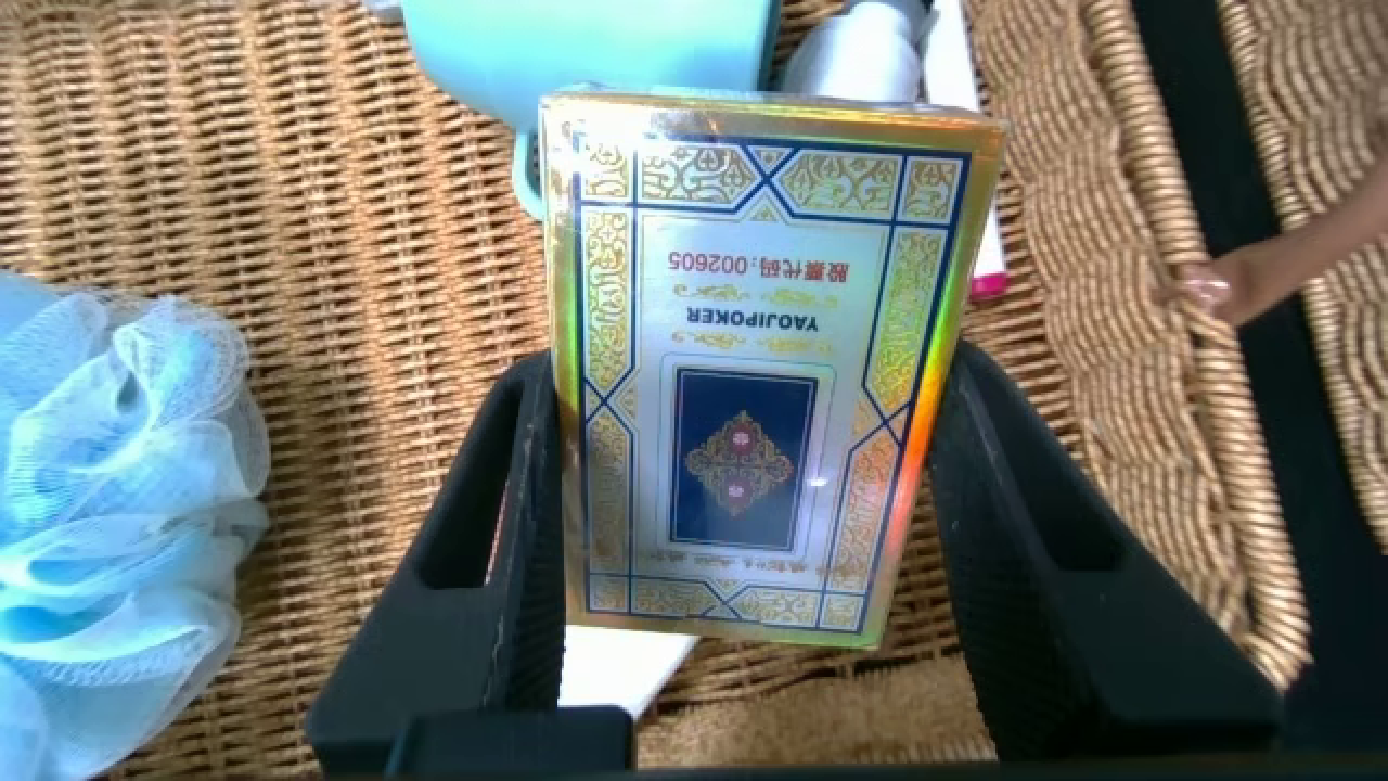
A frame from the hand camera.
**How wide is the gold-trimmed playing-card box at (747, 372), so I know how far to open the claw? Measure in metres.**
0.061 metres

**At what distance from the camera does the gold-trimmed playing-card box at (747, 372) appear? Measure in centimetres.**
11.0 centimetres

